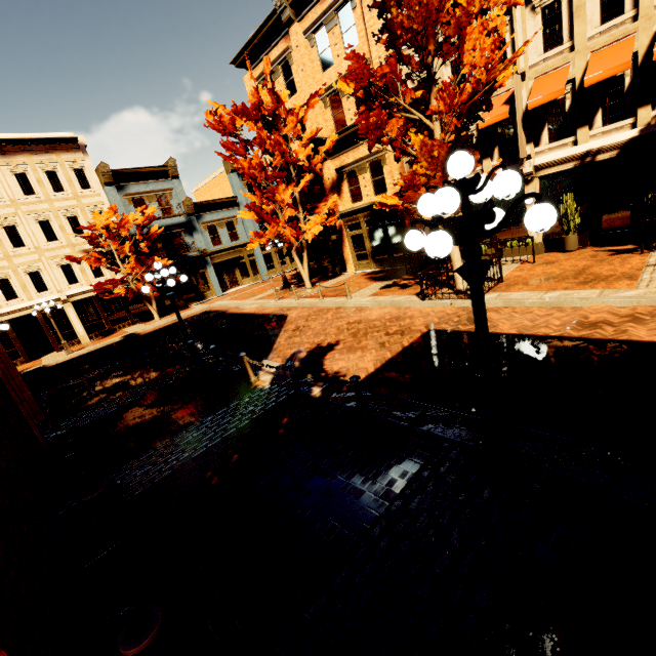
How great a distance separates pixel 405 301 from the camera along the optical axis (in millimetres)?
12227

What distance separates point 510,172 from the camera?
284 centimetres

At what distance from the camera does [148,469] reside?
6.15m

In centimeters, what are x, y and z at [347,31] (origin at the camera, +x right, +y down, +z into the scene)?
(100, -1481, 1638)

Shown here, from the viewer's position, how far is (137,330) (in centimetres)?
2264

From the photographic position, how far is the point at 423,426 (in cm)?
526

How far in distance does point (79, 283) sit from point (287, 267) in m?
17.8

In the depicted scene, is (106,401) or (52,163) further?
(52,163)

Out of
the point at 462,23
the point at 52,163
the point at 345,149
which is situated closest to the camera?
the point at 462,23

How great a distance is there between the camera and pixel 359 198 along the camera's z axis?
1975 centimetres

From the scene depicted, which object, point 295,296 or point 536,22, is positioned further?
point 295,296

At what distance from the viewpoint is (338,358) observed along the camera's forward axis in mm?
9211

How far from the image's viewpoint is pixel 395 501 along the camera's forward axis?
4066 mm

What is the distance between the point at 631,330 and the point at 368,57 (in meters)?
16.7

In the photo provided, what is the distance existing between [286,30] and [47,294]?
22.4 metres

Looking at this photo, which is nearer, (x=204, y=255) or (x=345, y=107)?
(x=345, y=107)

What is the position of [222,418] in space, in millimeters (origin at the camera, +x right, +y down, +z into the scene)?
(-2337, 2018, 7297)

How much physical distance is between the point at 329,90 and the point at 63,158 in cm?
1868

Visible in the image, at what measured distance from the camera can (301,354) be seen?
10.3 metres

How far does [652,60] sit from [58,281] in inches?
1246

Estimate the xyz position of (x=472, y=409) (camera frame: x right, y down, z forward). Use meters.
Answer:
(2.35, 1.33, 5.34)

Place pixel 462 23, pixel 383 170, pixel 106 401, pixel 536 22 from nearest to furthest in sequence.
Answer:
pixel 462 23, pixel 106 401, pixel 536 22, pixel 383 170

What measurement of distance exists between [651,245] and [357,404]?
487 inches
